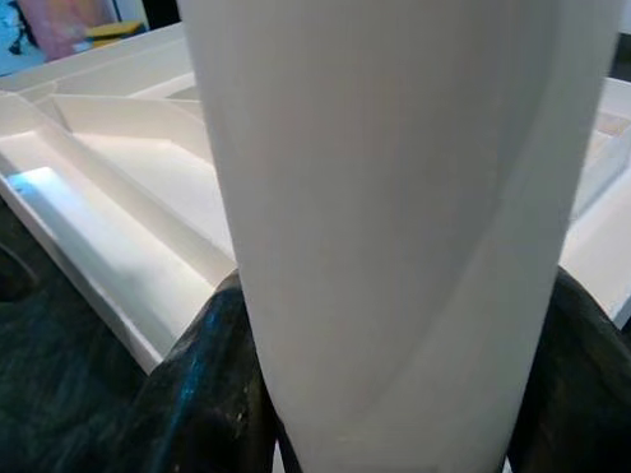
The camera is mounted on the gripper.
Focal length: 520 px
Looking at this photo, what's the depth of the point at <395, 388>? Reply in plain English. The camera is separated from the point at <395, 388> by 55 millimetres.
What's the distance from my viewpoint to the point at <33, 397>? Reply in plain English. The estimated depth of the point at <33, 397> from the camera is 217 millimetres.
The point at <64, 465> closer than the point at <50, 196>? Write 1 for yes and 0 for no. 1
